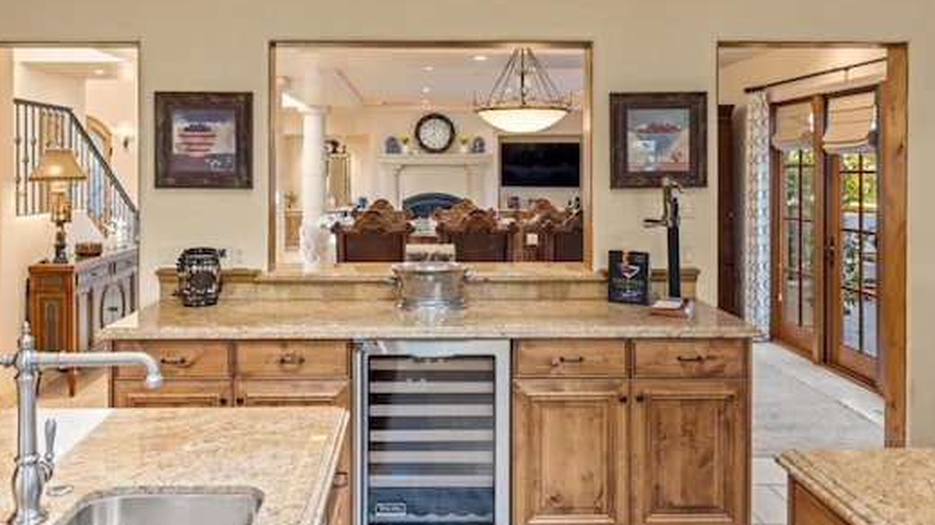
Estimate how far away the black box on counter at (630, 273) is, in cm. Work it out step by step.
Edge pixels: (628, 249), (628, 304)
Physical size ≈ 25.4 cm
Size in pixels = 304 - 249 = 55 px
Focal length ≈ 690 px
Distance from the camera = focal length · physical size / size in pixels = 690 · 25.4 / 55 = 318.7 cm
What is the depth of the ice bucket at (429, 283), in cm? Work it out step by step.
Edge pixels: (394, 282), (466, 282)
Physical size ≈ 32.9 cm
Size in pixels = 466 - 394 = 72 px
Distance from the camera = focal length · physical size / size in pixels = 690 · 32.9 / 72 = 315.3 cm
